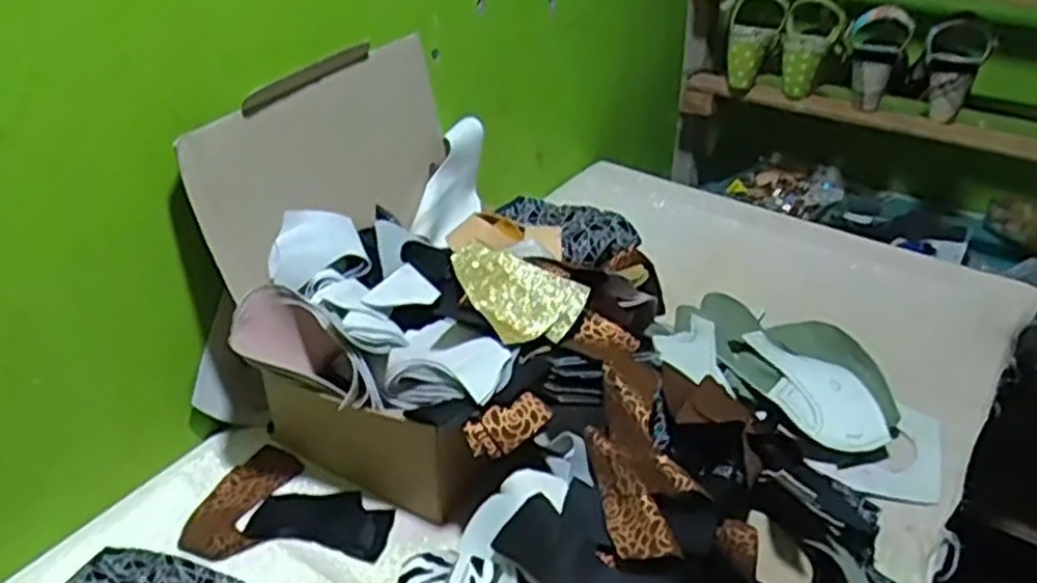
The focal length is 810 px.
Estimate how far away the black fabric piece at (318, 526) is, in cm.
69.4
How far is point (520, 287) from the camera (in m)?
0.697
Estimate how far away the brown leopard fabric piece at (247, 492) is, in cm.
71.5
